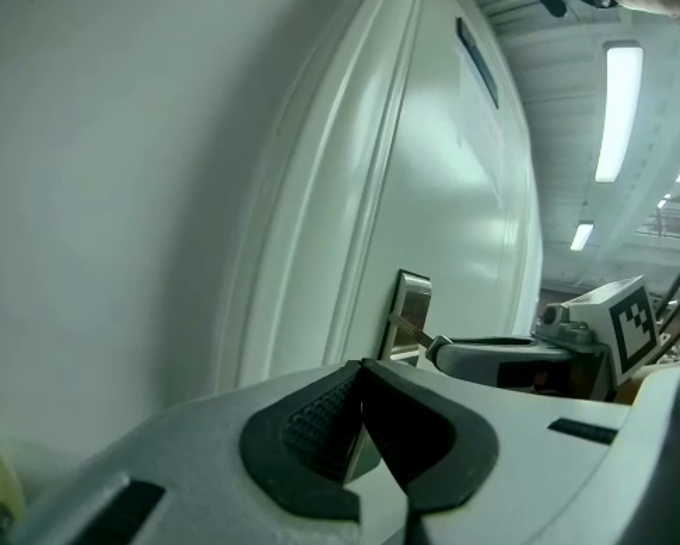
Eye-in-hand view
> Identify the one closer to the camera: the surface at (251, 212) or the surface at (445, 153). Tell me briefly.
Should be the surface at (251, 212).
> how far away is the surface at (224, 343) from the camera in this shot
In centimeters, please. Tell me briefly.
The camera is 13.0 cm from the surface at (224, 343).
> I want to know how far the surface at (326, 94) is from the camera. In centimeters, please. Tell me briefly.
11.5 cm or so.
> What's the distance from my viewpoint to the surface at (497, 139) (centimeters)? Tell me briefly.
Its depth is about 44.6 cm.
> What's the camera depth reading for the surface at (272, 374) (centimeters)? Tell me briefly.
13.6 cm from the camera.
